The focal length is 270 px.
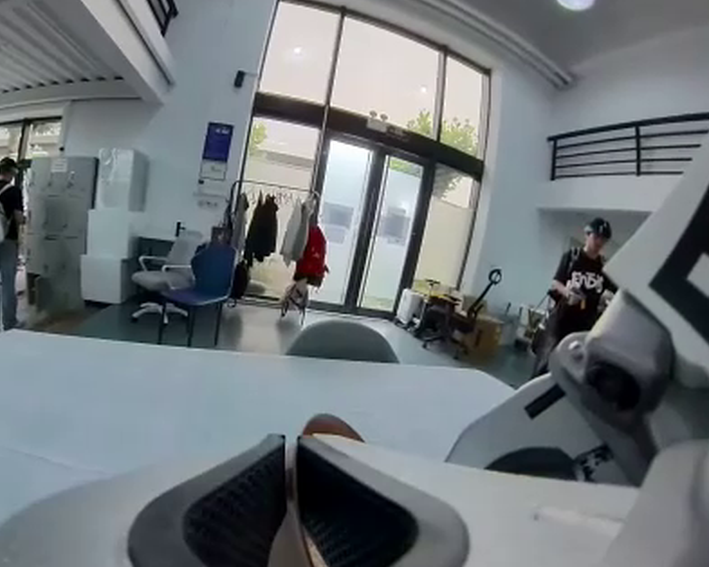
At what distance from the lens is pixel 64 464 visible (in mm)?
136

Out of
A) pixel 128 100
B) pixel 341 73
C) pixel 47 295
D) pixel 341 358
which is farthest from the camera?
pixel 341 73

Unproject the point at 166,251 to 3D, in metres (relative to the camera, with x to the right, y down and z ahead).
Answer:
(-2.022, -0.380, 2.505)

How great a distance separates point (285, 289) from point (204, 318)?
3.612 feet

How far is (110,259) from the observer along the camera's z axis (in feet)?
6.830

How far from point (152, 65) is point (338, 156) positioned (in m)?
2.517

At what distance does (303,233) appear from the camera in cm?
303.5

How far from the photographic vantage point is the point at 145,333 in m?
1.787

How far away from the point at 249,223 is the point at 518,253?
4.202 m

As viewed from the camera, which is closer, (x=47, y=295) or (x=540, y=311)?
(x=47, y=295)

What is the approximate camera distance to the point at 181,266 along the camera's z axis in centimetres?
212.6

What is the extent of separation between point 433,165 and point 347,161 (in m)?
1.395

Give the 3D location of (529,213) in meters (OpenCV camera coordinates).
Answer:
(2.996, -1.176, 4.404)

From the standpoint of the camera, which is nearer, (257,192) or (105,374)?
(105,374)

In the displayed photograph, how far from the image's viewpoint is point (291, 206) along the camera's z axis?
10.786 feet

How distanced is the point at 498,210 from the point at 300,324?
11.614 feet

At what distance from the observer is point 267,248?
3.046 m

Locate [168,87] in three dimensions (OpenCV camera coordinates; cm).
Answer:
(-208.5, -245.8, 240.1)

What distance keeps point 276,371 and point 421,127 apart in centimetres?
448.9

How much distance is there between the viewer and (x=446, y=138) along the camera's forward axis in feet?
13.660

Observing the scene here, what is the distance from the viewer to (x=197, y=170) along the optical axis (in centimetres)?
270.7

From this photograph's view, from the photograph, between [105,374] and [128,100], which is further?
[128,100]

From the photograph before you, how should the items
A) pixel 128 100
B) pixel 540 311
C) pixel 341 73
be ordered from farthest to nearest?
pixel 540 311, pixel 341 73, pixel 128 100
